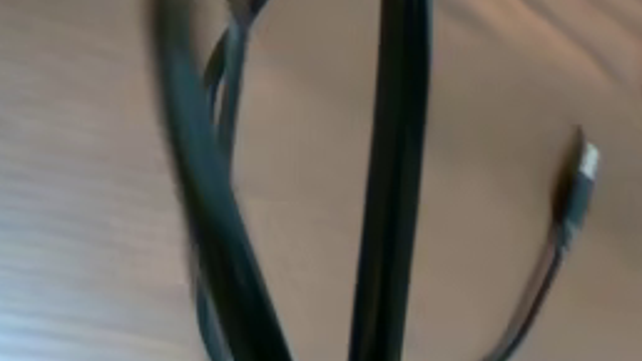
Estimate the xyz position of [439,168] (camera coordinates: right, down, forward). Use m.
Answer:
(0.044, -0.005, 0.296)

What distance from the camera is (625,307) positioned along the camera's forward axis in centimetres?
36.2

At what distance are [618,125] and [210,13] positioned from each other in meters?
0.187

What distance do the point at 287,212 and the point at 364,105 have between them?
0.148 feet

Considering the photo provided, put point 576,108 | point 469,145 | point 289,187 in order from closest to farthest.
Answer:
1. point 289,187
2. point 469,145
3. point 576,108

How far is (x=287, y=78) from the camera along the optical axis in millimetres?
260

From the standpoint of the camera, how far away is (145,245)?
0.247 m

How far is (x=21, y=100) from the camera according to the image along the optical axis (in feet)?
0.731

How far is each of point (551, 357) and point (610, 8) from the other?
0.487 ft

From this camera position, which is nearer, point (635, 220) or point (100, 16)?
point (100, 16)

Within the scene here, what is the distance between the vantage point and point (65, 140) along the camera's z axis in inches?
9.07

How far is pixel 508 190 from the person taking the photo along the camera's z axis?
31.5cm

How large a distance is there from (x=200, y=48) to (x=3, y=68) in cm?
5.6

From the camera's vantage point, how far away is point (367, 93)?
0.276 m

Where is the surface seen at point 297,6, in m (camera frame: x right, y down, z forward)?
(-0.007, -0.055, 0.257)

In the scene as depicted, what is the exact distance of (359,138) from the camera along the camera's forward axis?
27.7 cm

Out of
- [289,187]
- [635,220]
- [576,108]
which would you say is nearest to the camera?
[289,187]

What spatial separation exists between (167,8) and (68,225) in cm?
6.9

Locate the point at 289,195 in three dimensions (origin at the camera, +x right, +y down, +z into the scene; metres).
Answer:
(-0.010, 0.005, 0.268)

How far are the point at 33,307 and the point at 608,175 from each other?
0.767ft

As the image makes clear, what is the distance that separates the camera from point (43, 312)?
236 mm

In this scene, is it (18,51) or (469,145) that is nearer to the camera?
(18,51)

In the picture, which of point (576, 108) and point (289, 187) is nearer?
point (289, 187)
